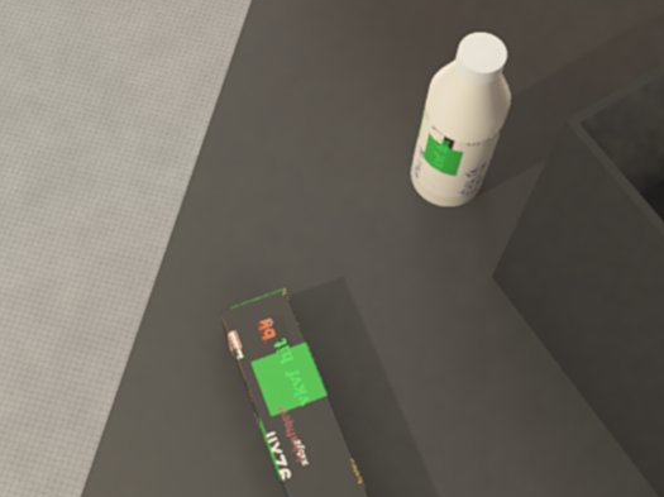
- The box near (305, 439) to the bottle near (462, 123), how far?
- I'd say 9.0 in.
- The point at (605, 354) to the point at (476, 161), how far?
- I'd say 6.2 in.
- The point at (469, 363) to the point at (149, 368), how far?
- I'd say 8.8 in.
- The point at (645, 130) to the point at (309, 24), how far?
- I'd say 12.2 in.
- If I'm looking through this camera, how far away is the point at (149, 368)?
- Somewhere near 27.9 in.
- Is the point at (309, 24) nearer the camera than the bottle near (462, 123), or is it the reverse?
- The bottle near (462, 123) is nearer.
